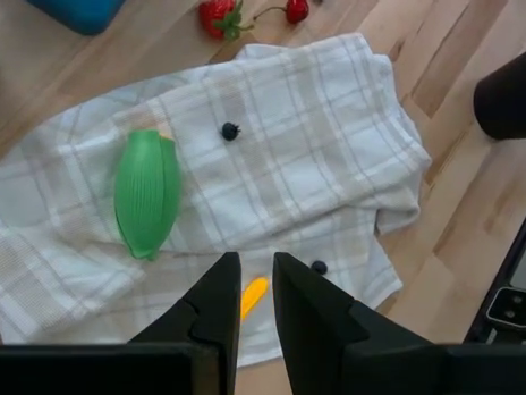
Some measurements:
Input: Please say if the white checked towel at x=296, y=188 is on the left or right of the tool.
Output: right
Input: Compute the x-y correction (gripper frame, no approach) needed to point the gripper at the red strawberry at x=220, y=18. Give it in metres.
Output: left by 0.018 metres, then up by 0.101 metres
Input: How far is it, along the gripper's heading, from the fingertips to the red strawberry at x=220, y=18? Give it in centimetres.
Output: 25.8 centimetres
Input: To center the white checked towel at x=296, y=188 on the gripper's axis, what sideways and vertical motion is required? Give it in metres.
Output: right by 0.050 metres, then down by 0.043 metres
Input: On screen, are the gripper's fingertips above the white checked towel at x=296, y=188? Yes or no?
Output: no
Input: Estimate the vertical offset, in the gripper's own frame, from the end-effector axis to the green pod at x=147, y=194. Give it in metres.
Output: down by 0.020 metres
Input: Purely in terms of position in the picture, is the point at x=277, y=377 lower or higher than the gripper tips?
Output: lower
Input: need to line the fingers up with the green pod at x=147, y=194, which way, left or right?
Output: left
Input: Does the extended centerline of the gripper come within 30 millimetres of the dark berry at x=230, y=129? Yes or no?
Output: yes
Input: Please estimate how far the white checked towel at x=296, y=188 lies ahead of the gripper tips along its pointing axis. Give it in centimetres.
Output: 22.3 centimetres
